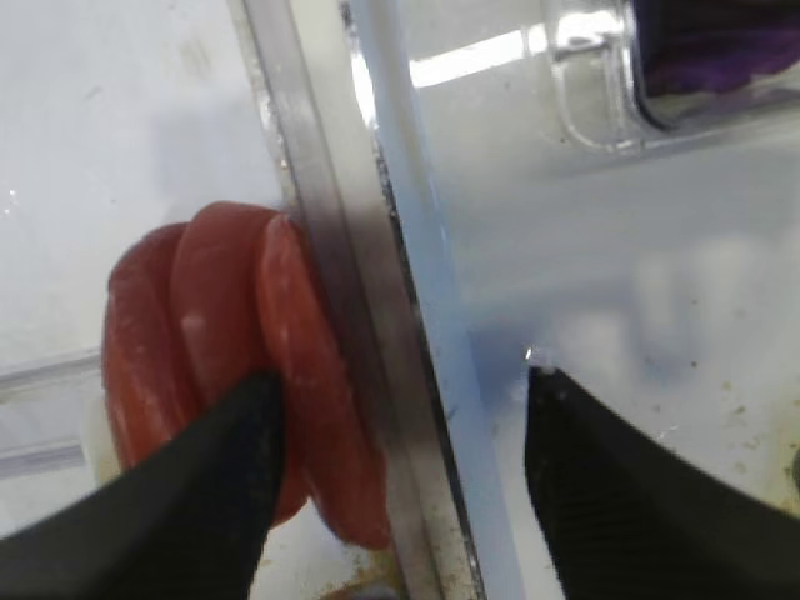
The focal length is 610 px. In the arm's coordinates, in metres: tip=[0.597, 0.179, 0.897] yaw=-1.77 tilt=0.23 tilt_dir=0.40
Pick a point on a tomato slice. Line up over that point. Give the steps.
Tomato slice: pixel (345, 468)
Where the gripper would land: (430, 328)
Offset right in the picture ~ -0.013 m
Offset up in the picture ~ -0.016 m
Picture right, in the arm's axes = (cos(yaw), sin(yaw)) = (cos(-1.77), sin(-1.77)) = (-0.198, -0.980)
Picture up, in the arm's axes = (-sin(yaw), cos(yaw)) = (0.980, -0.198)
Move = offset right * picture right + offset up * picture up = -0.013 * (-0.198, -0.980) + (-0.016) * (0.980, -0.198) = (-0.013, 0.016) m
Target = tip + move = (0.597, 0.179) + (-0.013, 0.016) = (0.584, 0.195) m
Distance to move = sqrt((-0.013)**2 + 0.016**2) = 0.021 m
Already lined up (within 0.02 m)? 0.021 >= 0.02, so no
